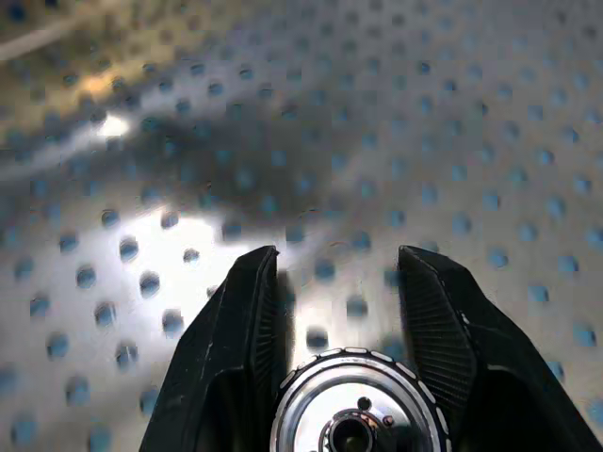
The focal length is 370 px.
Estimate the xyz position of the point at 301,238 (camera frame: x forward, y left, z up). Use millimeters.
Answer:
(115, -1, -3)

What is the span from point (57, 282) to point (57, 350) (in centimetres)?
2.0

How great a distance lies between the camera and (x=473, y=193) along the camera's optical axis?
12.2 centimetres

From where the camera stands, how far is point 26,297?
4.18 inches

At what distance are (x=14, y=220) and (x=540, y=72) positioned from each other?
0.199m

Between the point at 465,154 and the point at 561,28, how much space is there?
87mm

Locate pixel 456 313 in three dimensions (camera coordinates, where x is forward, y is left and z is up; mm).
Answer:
(70, -30, -16)

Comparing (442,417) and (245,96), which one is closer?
(442,417)

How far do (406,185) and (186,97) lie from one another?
0.089 m

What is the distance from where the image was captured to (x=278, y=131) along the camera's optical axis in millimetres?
135

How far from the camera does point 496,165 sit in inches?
5.00

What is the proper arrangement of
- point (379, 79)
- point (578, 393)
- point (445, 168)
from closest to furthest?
point (578, 393)
point (445, 168)
point (379, 79)

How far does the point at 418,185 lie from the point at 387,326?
0.048 meters

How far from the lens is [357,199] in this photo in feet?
0.398

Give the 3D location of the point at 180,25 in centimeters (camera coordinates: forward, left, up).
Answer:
(16.0, 5.1, 8.8)

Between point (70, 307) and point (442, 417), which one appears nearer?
point (442, 417)

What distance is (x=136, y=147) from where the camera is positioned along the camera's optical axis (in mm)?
133

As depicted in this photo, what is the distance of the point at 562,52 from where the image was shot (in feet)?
0.503

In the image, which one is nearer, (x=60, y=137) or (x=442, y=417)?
(x=442, y=417)

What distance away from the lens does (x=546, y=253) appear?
0.367 feet

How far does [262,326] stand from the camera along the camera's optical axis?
7.4 centimetres

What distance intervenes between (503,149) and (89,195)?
14.2 centimetres

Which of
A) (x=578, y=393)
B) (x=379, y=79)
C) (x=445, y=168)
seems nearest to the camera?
(x=578, y=393)
